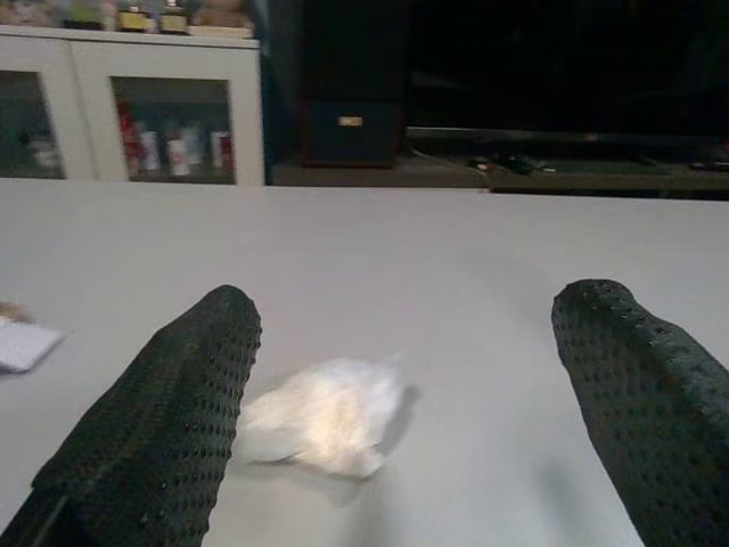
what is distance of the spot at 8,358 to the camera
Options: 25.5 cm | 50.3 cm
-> 25.5 cm
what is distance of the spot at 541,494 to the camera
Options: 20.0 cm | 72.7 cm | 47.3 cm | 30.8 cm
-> 20.0 cm
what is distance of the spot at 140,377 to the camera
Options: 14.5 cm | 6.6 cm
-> 6.6 cm
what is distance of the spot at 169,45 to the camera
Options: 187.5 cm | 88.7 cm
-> 88.7 cm
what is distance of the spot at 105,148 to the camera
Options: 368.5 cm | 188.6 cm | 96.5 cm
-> 96.5 cm
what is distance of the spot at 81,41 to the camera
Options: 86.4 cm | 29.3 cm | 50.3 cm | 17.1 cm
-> 86.4 cm
